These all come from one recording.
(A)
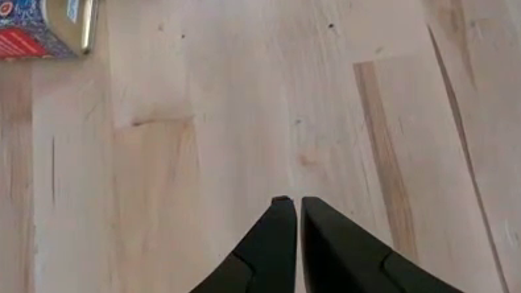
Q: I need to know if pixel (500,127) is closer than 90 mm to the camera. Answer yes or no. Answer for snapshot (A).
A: no
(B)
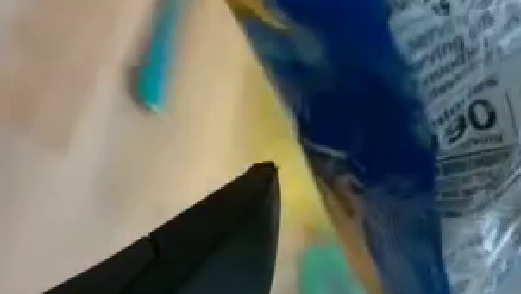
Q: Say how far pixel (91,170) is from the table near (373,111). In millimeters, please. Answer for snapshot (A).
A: 150
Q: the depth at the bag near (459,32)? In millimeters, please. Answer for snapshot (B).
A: 76
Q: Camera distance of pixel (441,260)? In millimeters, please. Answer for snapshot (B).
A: 92
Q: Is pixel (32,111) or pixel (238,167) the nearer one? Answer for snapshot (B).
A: pixel (32,111)
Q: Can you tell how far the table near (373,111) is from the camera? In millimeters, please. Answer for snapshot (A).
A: 219
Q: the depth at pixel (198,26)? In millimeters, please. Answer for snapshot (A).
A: 241
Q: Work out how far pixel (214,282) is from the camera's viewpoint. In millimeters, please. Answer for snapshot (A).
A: 66
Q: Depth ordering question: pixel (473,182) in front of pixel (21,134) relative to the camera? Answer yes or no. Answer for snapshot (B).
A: yes
